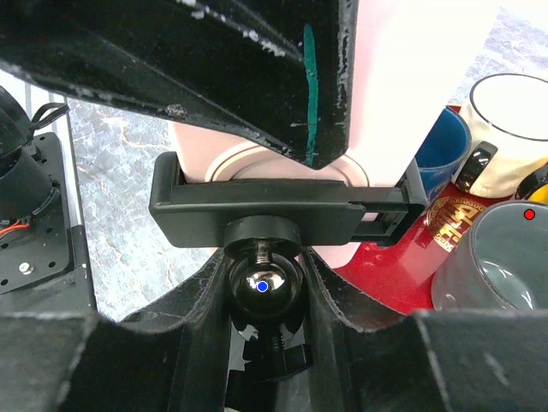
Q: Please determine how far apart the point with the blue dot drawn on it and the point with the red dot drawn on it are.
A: About 22.0 cm.
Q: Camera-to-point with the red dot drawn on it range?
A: About 23.0 cm.
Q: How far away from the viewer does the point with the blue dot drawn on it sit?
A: About 10.7 cm.
